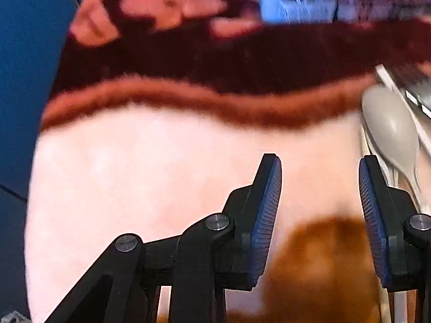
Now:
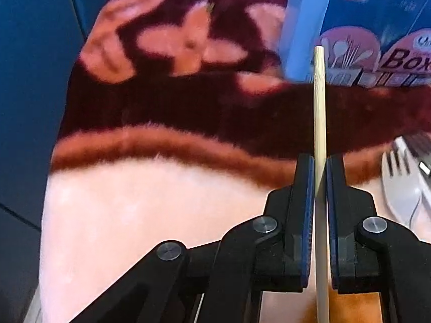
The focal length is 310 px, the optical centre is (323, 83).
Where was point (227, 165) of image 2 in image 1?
[196, 105]
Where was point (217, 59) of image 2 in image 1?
[197, 13]
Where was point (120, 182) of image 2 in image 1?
[96, 132]
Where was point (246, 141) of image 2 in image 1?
[215, 80]
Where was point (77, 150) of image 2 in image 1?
[61, 109]
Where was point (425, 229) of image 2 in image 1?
[416, 168]
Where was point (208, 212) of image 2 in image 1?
[175, 153]
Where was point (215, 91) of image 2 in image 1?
[188, 38]
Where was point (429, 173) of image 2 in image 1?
[417, 104]
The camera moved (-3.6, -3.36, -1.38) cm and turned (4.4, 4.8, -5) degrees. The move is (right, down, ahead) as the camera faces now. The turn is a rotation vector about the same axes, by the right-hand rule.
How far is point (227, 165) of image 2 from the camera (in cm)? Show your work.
Same point in image 1: (196, 105)
Lens distortion: too large to triangulate
Estimated depth ≈ 19.2 cm
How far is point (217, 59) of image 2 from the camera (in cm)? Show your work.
Same point in image 1: (197, 13)
Lens distortion: too large to triangulate
Estimated depth ≈ 26.8 cm
